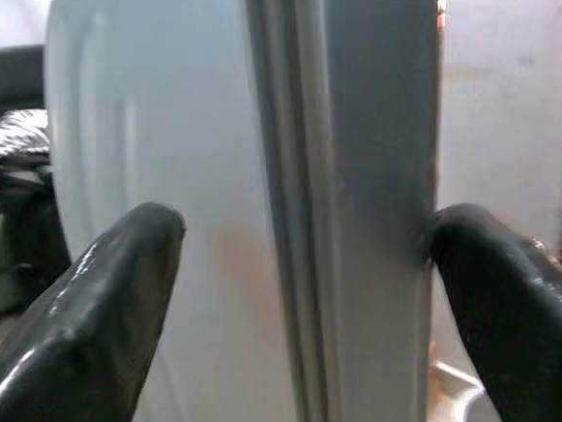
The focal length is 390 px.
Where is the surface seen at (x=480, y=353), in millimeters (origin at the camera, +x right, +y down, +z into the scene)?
(41, 29, 80)

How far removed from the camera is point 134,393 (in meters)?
0.072

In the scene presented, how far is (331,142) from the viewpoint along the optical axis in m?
0.080

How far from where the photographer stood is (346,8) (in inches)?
2.89

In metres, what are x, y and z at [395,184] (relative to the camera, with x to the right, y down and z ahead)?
(0.026, -0.006, 0.088)

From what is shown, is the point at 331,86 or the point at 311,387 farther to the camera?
the point at 311,387

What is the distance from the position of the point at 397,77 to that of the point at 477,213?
36 mm

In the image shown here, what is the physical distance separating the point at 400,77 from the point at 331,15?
0.021 meters

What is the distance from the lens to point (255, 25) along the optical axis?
0.080m

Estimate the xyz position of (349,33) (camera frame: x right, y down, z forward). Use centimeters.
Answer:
(1.4, -3.5, 7.5)

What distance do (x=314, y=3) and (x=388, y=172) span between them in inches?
1.51

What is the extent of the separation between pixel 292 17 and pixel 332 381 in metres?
0.089

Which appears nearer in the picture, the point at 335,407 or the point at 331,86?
the point at 331,86

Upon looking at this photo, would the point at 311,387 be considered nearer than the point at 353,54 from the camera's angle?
No

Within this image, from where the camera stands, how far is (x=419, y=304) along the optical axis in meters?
0.107

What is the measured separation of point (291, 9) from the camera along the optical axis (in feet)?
0.247

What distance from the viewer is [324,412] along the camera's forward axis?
0.363ft

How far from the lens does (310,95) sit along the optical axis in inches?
3.10

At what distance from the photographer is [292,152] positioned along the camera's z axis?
85 millimetres

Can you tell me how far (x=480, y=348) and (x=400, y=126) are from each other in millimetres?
50

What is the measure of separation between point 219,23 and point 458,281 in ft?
0.269
